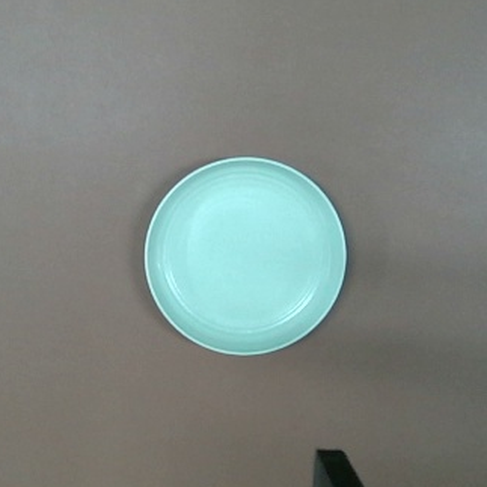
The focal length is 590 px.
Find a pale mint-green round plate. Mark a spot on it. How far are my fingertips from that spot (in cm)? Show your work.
Where the fingertips would meet: at (142, 479), depth ≈ 16.4 cm
Pale mint-green round plate: at (246, 240), depth ≈ 60.1 cm
Forward = object depth − fingertip depth = 60.1 − 16.4 = 43.7 cm
Right of the fingertips ≈ 7.9 cm
Down from the fingertips ≈ -8.0 cm
Straight-line distance = √(forward² + right² + down²) = √(43.7² + 7.9² + (-8.0)²) = 45.1 cm
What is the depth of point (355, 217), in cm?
59.5
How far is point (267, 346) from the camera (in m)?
0.596
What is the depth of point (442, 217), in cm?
59.0
